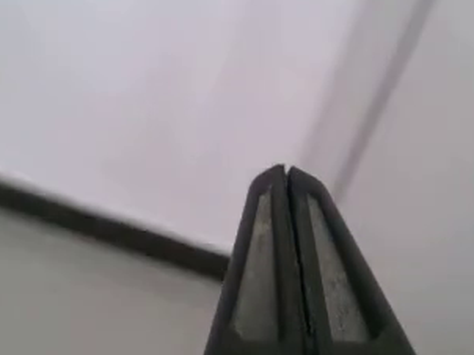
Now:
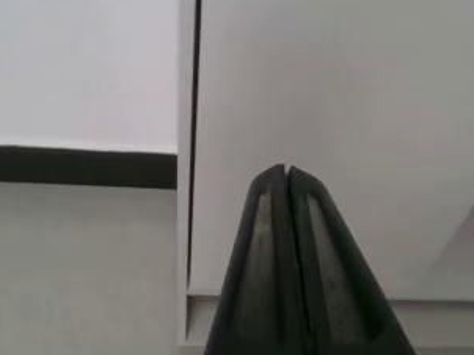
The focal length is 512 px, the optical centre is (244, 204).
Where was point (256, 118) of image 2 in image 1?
[367, 242]
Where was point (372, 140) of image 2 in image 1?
[440, 277]
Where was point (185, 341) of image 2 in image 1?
out of view
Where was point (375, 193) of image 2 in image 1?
[431, 319]
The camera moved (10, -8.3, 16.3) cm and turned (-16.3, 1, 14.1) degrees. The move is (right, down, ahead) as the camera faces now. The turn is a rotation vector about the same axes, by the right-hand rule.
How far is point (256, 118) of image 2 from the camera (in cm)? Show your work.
Same point in image 1: (367, 242)
Lens distortion: small
With the camera's turn undone = (367, 242) rotated by (16.3, -1, -14.1) degrees = (348, 65)
Shift in x = 348 − 256 = 92 px
Pixels from centre = 348 − 244 = 104 px
Depth = (focal length × move right − pixels from centre × move ahead) / shift = (512 × 10 − 104 × 16.3) / 92 = (5120 − 1695.2) / 92 = 3424.8 / 92 = 37.2 cm
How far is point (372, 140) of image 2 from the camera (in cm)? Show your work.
Same point in image 1: (440, 277)
Lens distortion: small
With the camera's turn undone = (440, 277) rotated by (16.3, -1, -14.1) degrees = (426, 82)
Shift in y = 82 − 140 = -58 px
Pixels from centre = 82 − 204 = -122 px
Depth = (focal length × move down − pixels from centre × move ahead) / shift = (512 × (-8.3) − (-122) × 16.3) / (-58) = (-4249.6 − (-1988.6)) / (-58) = -2261 / (-58) = 39.0 cm
